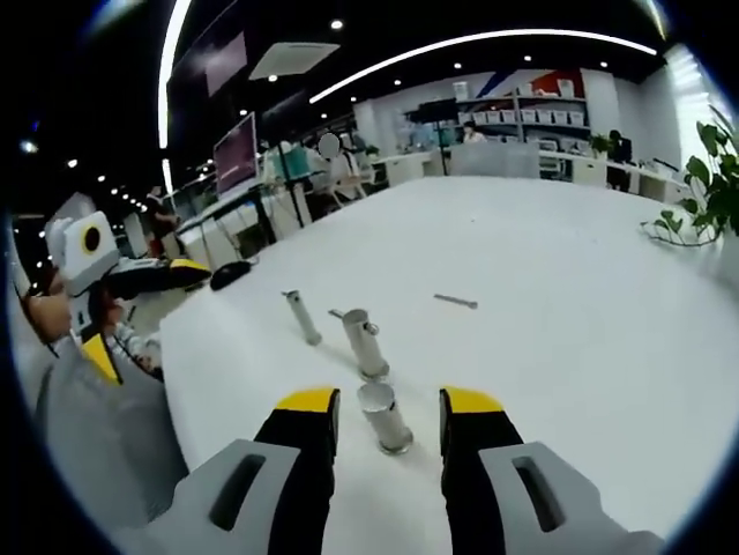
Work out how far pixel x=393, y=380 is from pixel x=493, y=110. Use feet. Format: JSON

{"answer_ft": 18.1}

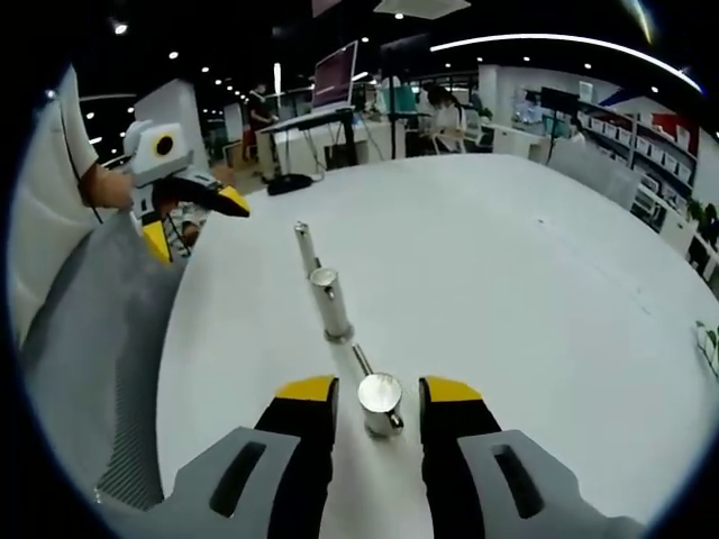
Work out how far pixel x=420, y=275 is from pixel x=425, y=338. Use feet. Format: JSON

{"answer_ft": 0.3}

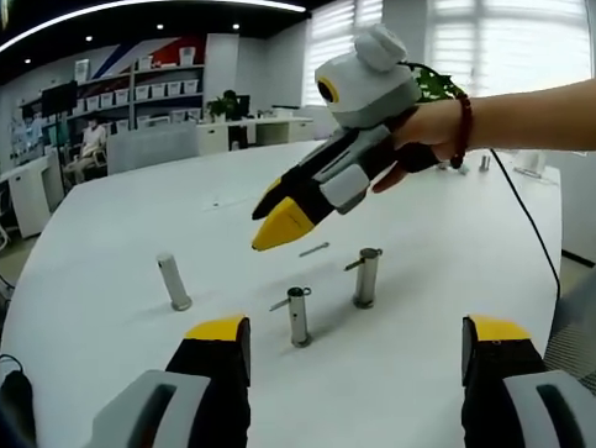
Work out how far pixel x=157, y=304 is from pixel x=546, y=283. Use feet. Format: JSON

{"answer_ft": 1.7}

